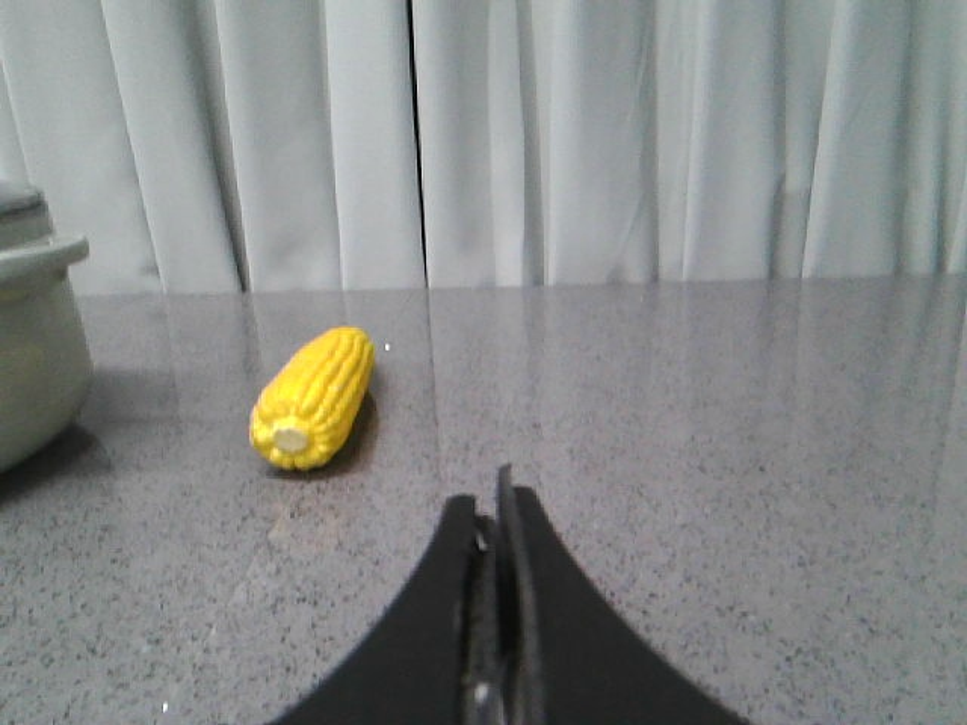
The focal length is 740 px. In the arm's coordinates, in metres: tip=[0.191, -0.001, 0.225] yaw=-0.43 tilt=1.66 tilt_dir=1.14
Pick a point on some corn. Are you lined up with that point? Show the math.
Corn: pixel (313, 396)
Where the gripper would land if lowered vertically: below the picture
Offset right in the picture ≈ -0.096 m
Offset up in the picture ≈ 0.258 m
Picture right, in the arm's axes = (cos(yaw), sin(yaw)) = (cos(-0.43), sin(-0.43)) = (0.909, -0.417)
Picture up, in the arm's axes = (-sin(yaw), cos(yaw)) = (0.417, 0.909)
Move = offset right × picture right + offset up × picture up = -0.096 × (0.909, -0.417) + 0.258 × (0.417, 0.909) = (0.020, 0.275) m
Target = tip + move = (0.191, -0.001) + (0.020, 0.275) = (0.211, 0.274) m
Distance to move = √(0.020² + 0.275²) = 0.276 m
Lined up (within 0.02 m)? 0.276 ≥ 0.02, so no
